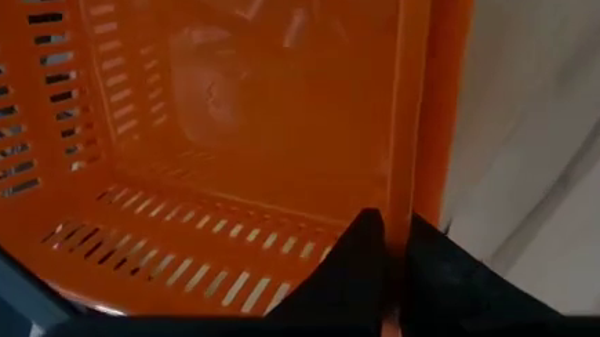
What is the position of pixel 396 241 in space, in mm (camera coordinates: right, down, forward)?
(19, 14, 87)

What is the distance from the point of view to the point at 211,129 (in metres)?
0.243

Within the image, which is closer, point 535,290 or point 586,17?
point 586,17

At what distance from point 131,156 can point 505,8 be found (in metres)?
0.205

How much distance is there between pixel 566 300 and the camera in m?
0.222

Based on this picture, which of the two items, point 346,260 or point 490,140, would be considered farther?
point 490,140

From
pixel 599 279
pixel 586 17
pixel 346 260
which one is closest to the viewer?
pixel 346 260

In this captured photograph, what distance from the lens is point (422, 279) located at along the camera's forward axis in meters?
0.073

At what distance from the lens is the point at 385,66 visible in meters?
0.190

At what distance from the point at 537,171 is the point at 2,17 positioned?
0.252 m

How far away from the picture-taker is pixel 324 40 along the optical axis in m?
0.198

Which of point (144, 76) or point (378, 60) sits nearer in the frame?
point (378, 60)

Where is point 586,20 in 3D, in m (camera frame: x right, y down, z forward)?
(0.129, -0.067, 0.185)

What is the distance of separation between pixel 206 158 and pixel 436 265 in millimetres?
189

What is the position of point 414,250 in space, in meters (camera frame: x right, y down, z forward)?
(0.021, 0.015, 0.082)

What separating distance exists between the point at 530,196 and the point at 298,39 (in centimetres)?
13.9

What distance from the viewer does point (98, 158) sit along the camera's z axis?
0.246 meters

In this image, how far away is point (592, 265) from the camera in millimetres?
212

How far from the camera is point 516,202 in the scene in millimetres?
219

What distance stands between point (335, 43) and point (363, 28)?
1.5 centimetres

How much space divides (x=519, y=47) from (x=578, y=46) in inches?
1.02

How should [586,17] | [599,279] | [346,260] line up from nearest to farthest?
[346,260] → [586,17] → [599,279]

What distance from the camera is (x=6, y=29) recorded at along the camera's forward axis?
202mm
